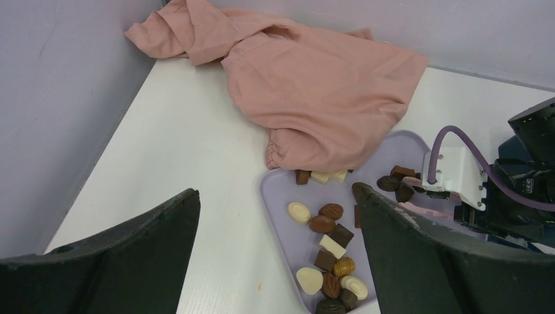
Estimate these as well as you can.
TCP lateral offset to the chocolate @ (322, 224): right by 5.9cm
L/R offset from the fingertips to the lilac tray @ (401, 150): right by 21.1cm
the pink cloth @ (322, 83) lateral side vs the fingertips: right
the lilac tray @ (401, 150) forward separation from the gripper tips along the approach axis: 24.0cm
